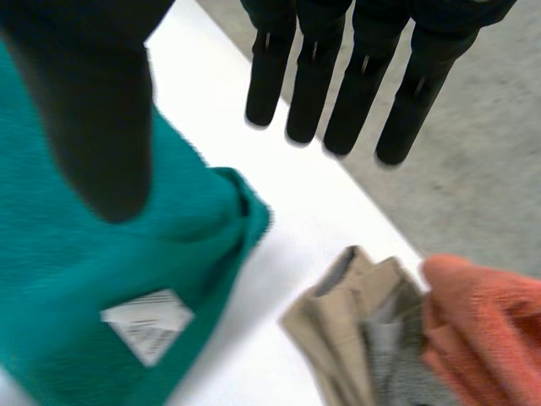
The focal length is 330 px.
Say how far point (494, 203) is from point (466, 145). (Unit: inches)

It comes to 4.2 in.

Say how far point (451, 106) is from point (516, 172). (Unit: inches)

It comes to 5.8 in.

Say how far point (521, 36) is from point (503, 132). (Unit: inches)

It comes to 5.5 in.

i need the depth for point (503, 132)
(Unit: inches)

The camera is 20.9 in from point (503, 132).

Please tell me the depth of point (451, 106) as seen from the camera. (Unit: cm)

Estimated at 55.9 cm.

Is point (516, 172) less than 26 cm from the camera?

No.

